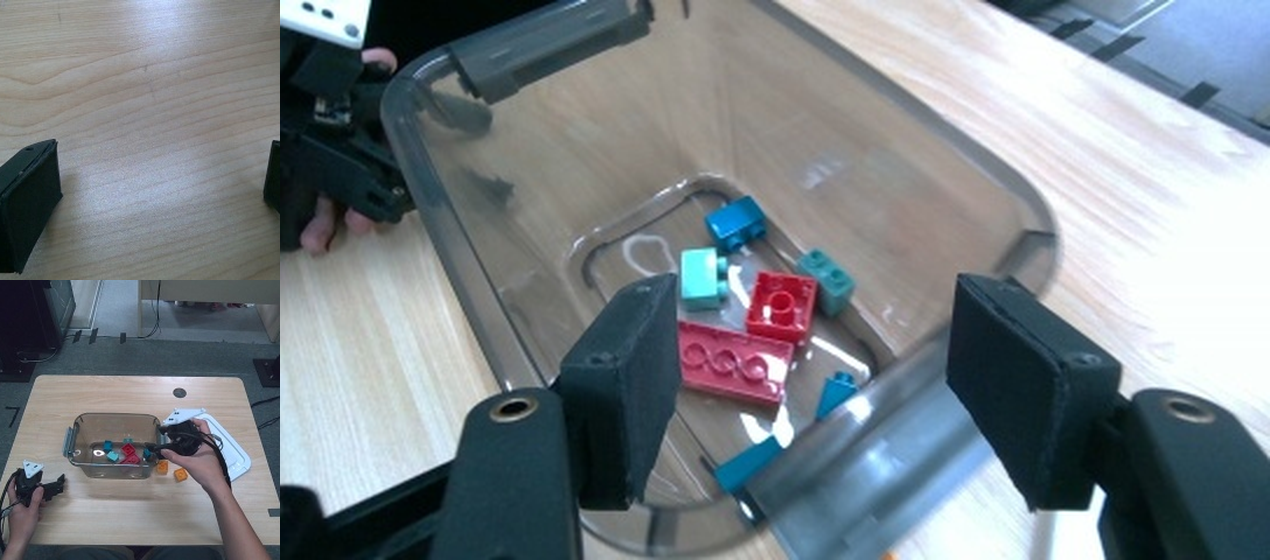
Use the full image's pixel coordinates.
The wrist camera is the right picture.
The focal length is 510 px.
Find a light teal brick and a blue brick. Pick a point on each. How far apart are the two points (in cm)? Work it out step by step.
Light teal brick: at (701, 278), depth ~ 27.6 cm
Blue brick: at (736, 220), depth ~ 29.7 cm
Gap in the image plane ~ 3.8 cm
Depth gap = 29.7 - 27.6 = 2.1 cm
Straight-line distance = sqrt(gap in the image plane**2 + depth gap**2) = sqrt(3.8**2 + 2.1**2) = 4.3 cm
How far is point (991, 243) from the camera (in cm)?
17.7
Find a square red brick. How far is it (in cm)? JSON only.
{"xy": [782, 306], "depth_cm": 26.8}
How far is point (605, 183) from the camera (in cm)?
31.1
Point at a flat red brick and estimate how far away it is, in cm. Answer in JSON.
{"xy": [734, 362], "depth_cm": 25.6}
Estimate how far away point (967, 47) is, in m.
0.411
